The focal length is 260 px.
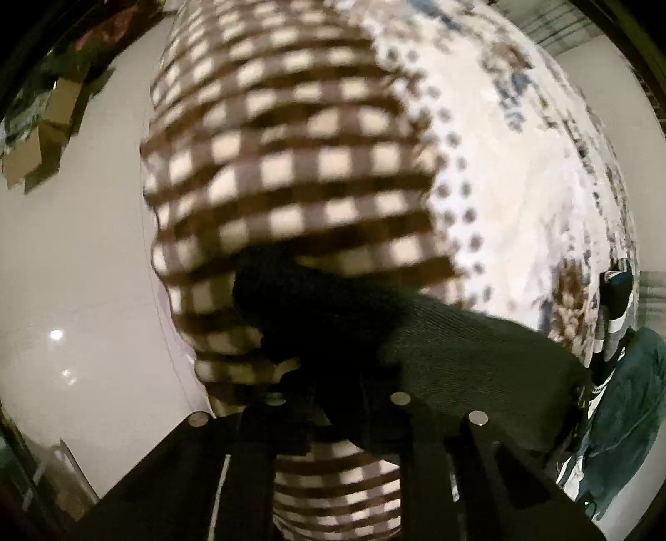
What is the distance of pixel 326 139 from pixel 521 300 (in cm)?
19.6

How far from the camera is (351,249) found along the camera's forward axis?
5.16 inches

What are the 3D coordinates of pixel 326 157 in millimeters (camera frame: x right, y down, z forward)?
(-4, -66, 125)

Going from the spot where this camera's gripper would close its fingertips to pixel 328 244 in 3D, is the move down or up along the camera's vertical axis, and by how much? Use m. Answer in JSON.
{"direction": "up", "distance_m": 0.053}

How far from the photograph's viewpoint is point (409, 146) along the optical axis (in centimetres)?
13.9

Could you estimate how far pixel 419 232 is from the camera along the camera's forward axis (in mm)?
142

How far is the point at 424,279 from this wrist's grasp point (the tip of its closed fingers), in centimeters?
6.6

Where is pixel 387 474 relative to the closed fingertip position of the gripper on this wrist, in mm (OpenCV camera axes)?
(37, 96, 2)

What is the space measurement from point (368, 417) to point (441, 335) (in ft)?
0.234

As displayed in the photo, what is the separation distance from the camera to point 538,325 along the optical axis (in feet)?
0.615

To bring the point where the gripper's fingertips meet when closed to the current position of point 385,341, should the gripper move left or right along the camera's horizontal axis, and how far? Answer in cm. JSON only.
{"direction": "right", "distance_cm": 2.5}

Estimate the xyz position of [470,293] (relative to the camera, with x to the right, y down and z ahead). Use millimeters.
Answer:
(95, 9, 159)

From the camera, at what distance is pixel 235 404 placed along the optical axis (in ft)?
0.410

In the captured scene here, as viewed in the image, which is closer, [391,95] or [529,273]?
[391,95]

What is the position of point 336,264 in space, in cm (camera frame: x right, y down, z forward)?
(0.1, -0.8, 13.0)

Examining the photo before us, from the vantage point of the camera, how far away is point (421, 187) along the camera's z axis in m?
0.143

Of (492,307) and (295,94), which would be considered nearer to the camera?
(295,94)

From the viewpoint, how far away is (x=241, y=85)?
0.364 ft

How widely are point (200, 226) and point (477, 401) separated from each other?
7.32 inches

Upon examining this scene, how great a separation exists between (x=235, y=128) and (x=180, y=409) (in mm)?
763

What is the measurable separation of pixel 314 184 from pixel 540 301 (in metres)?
0.227

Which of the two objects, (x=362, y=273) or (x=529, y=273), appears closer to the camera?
(x=362, y=273)

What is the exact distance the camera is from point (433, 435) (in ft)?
0.202

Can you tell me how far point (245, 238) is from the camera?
11.7 cm

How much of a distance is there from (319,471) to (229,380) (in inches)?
3.19
